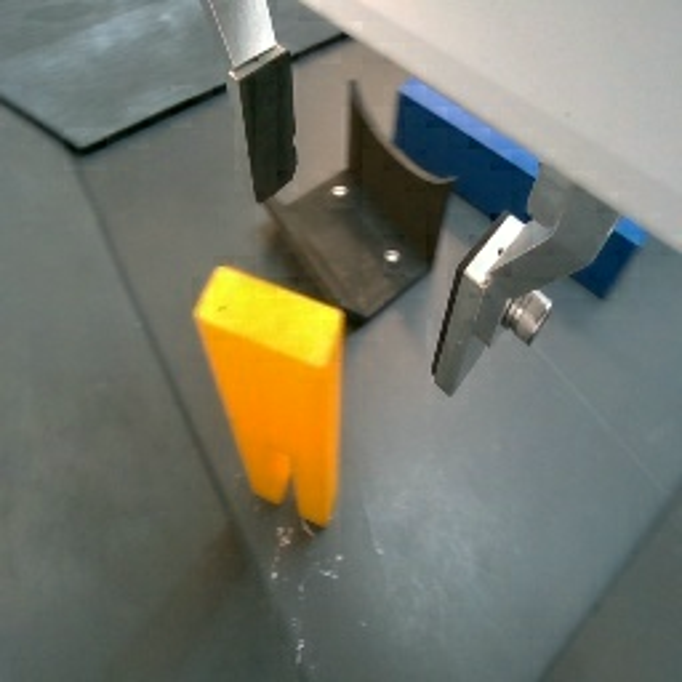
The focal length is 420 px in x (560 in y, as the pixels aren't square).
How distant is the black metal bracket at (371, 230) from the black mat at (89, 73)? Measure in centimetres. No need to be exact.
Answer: ~31 cm
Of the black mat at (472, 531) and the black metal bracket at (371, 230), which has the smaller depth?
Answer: the black mat
